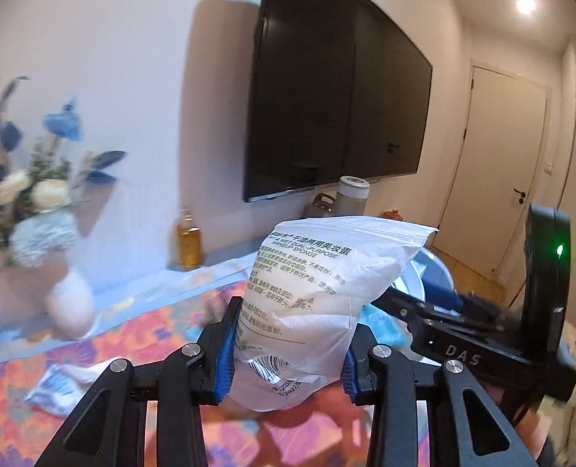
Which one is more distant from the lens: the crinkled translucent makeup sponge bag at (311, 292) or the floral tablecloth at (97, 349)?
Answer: The floral tablecloth.
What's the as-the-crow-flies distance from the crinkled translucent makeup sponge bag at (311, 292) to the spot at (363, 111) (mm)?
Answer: About 651 millimetres.
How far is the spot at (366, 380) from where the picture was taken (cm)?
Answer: About 6.6 centimetres.
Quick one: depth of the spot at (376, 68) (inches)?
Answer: About 22.0 inches.
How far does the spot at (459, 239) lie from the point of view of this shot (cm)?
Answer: About 229.9 centimetres.
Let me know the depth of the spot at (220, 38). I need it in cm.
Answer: About 35.2 centimetres.
